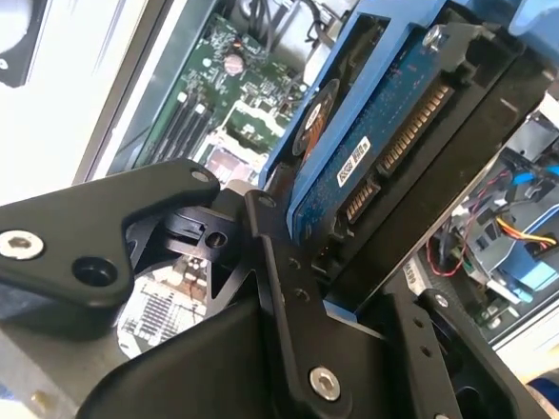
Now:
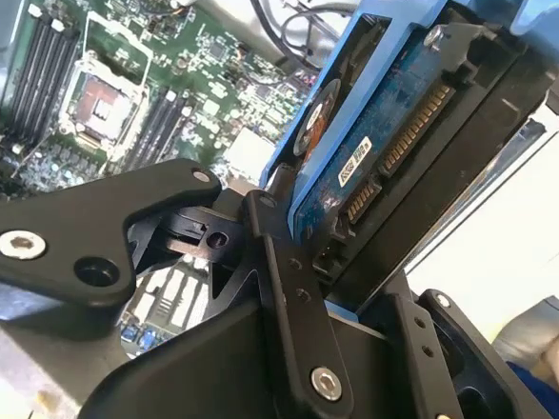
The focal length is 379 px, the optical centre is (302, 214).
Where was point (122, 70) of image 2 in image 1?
[248, 142]
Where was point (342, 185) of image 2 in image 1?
moved
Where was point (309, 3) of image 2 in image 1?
hidden
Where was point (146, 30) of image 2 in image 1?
[275, 109]
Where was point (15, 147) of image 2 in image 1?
hidden
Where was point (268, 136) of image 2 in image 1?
hidden
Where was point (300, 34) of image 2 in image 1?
hidden
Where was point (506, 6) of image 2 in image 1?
on the gripper
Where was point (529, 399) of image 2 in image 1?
on the gripper
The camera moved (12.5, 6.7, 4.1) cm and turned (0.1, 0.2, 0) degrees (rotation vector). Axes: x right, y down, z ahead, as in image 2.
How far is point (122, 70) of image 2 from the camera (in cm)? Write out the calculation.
Match in image 1: (248, 142)
Lens distortion: small
Corrected for the turn = (248, 142) rotated by (-0.1, -0.2, 0) degrees = (247, 143)
Shift in x = 247 - 122 = 125 px
Pixels from centre = 247 - 302 = -55 px
Depth = (focal length × move right - pixels from centre × move ahead) / shift = (379 × 12.5 - (-55) × 4.1) / 125 = (4737.5 - (-225.5)) / 125 = 4963 / 125 = 39.7 cm
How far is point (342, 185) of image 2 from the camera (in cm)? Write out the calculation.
Match in image 1: it moved, so can't triangulate
Estimated depth ≈ 10.9 cm
